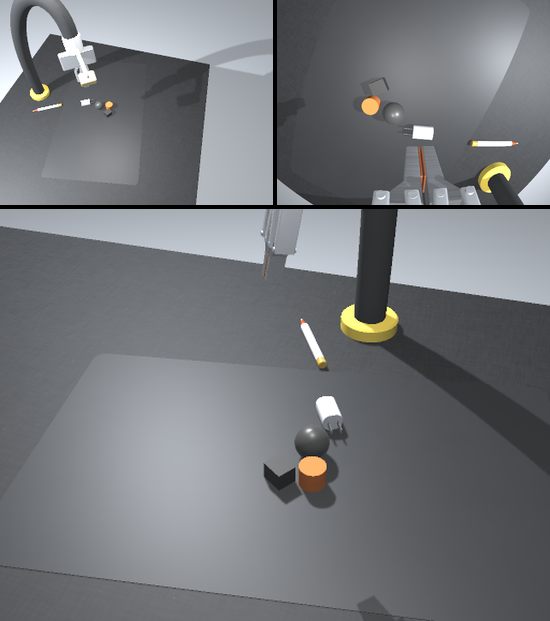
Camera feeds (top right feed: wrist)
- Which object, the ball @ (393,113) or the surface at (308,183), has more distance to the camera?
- The surface at (308,183) lies farther out.
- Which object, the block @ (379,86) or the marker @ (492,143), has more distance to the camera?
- The marker lies farther out.
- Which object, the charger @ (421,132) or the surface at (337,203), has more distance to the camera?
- The surface at (337,203) lies farther out.
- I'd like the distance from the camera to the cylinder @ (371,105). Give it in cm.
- About 30.9 cm from the camera.
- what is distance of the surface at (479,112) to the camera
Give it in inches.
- It's 13.6 in away.
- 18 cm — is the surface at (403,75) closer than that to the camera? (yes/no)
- no
